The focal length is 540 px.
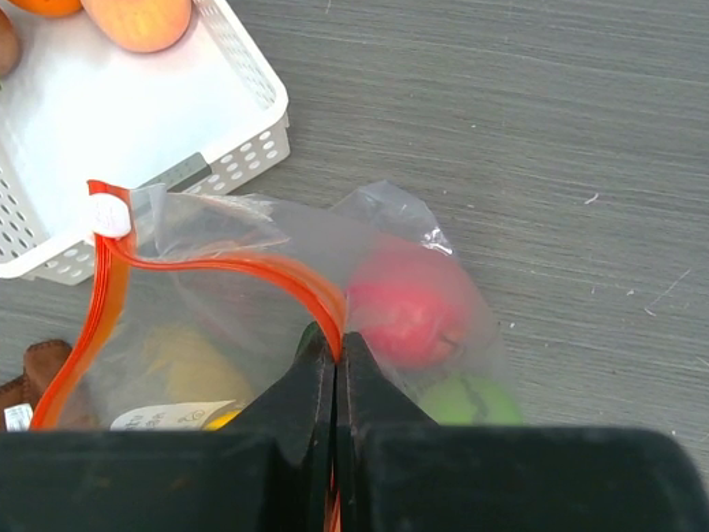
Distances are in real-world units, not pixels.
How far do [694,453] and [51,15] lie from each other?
0.570m

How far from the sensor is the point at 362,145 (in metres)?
0.411

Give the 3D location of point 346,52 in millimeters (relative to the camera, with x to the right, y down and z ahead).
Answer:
(-7, -170, 432)

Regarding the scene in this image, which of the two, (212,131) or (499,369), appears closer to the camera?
(499,369)

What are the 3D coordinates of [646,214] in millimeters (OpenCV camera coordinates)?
(212, -38, 392)

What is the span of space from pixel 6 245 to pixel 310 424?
331mm

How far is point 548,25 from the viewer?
17.03 inches

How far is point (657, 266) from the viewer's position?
0.383m

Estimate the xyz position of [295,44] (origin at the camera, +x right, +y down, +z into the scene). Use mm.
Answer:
(-47, -178, 435)

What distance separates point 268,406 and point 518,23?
1.414ft

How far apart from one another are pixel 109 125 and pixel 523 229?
1.073ft

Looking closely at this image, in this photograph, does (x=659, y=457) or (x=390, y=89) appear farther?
(x=390, y=89)

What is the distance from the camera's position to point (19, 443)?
0.111 ft

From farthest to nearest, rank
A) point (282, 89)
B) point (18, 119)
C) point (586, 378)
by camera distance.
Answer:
point (18, 119)
point (586, 378)
point (282, 89)

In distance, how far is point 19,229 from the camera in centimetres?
36.4

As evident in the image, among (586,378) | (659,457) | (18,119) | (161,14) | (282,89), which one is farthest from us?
(18,119)

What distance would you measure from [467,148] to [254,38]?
0.637ft

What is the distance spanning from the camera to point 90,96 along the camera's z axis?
1.392 feet

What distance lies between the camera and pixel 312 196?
1.320 feet

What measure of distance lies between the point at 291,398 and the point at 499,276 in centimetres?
31.0

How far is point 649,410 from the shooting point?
0.359 metres

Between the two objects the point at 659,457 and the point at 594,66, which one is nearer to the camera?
the point at 659,457

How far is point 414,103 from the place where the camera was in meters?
0.419
